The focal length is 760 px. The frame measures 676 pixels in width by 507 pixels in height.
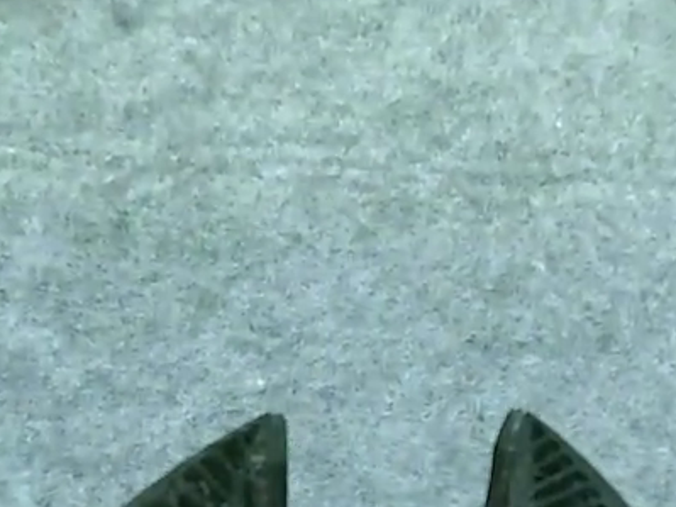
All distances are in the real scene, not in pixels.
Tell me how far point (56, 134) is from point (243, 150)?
0.044 m

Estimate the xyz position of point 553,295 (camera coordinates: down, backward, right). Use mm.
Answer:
(11, -190, 54)

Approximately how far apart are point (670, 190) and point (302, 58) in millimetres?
97

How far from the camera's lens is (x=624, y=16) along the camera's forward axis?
7.69 inches

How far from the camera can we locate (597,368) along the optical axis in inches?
7.47

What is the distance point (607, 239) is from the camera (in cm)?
19.2

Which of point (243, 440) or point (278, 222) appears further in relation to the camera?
point (278, 222)

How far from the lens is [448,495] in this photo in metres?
0.186

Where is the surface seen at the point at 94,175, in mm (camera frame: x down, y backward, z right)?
(-19, -185, -58)

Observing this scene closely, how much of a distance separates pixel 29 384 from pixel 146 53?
0.084 meters

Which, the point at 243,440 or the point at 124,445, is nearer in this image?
the point at 243,440

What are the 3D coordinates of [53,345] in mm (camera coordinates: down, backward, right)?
(22, -182, -68)

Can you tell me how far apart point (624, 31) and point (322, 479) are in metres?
0.134

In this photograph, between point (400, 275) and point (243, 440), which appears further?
point (400, 275)

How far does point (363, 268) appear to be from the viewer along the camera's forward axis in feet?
0.615

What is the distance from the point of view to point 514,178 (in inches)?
7.53

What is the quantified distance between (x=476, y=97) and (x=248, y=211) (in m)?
0.063

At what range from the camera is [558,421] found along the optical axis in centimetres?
18.8

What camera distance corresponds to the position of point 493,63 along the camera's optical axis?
19.2 centimetres

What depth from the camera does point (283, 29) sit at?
0.189 m

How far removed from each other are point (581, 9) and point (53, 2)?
0.421 ft
